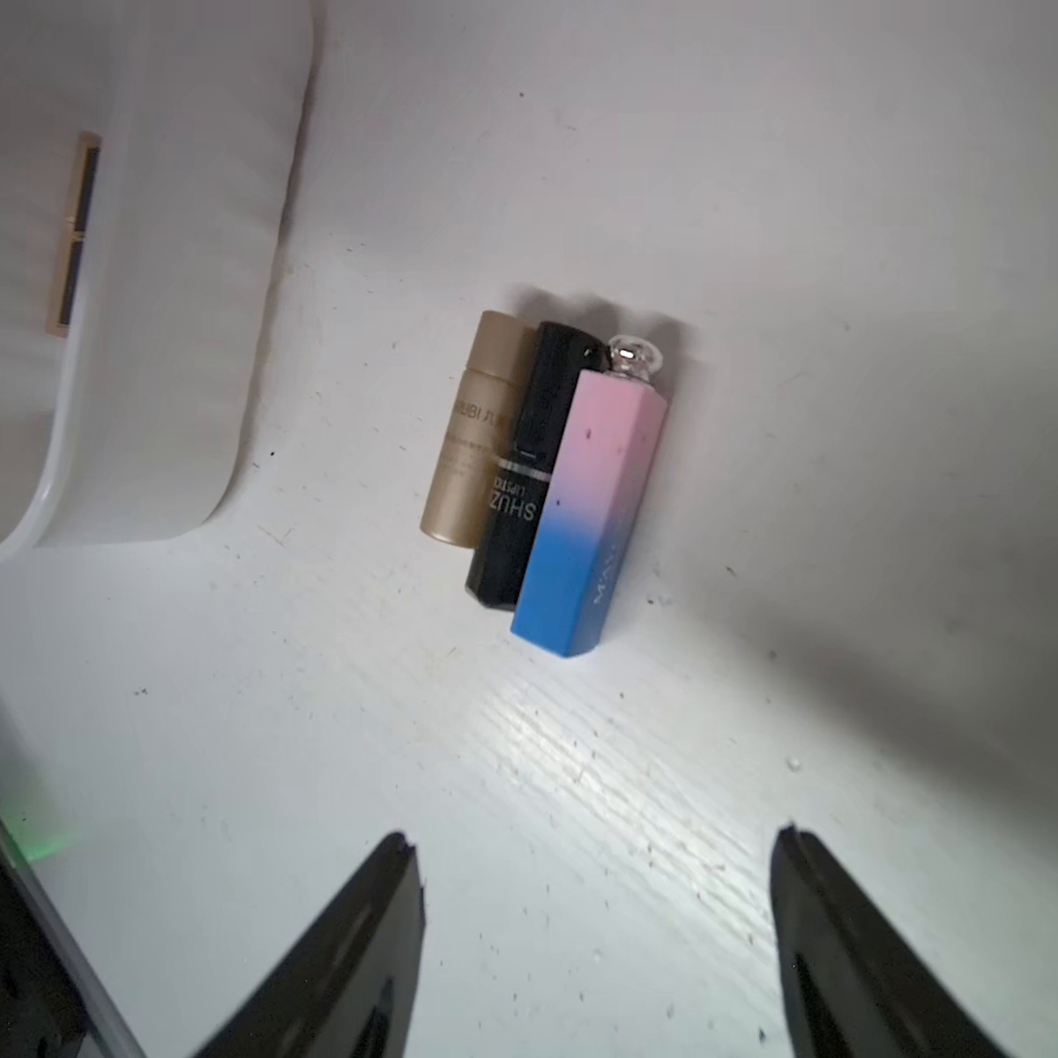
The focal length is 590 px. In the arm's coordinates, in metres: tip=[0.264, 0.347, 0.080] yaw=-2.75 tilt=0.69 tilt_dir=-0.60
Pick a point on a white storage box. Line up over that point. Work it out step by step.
White storage box: pixel (181, 104)
Spot straight below the gripper: (704, 754)
Offset right in the image: about -0.149 m
Offset up in the image: about 0.181 m
Image right, in the arm's axes = (cos(yaw), sin(yaw)) = (cos(-2.75), sin(-2.75)) = (-0.924, -0.382)
Image up, in the arm's axes = (-sin(yaw), cos(yaw)) = (0.382, -0.924)
Move = offset right * image right + offset up * image up = -0.149 * (-0.924, -0.382) + 0.181 * (0.382, -0.924) = (0.207, -0.110) m
Target = tip + move = (0.264, 0.347) + (0.207, -0.110) = (0.471, 0.237) m
Length of the move = sqrt(0.207^2 + (-0.110)^2) = 0.234 m
Lined up already (within 0.02 m)? 0.234 >= 0.02, so no
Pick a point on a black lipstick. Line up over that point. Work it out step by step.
Black lipstick: pixel (569, 350)
Spot straight below the gripper: (704, 754)
Offset right in the image: about -0.030 m
Offset up in the image: about 0.100 m
Image right, in the arm's axes = (cos(yaw), sin(yaw)) = (cos(-2.75), sin(-2.75)) = (-0.924, -0.382)
Image up, in the arm's axes = (-sin(yaw), cos(yaw)) = (0.382, -0.924)
Move = offset right * image right + offset up * image up = -0.030 * (-0.924, -0.382) + 0.100 * (0.382, -0.924) = (0.066, -0.081) m
Target = tip + move = (0.264, 0.347) + (0.066, -0.081) = (0.330, 0.266) m
Length of the move = sqrt(0.066^2 + (-0.081)^2) = 0.104 m
Lined up already (within 0.02 m)? 0.104 >= 0.02, so no
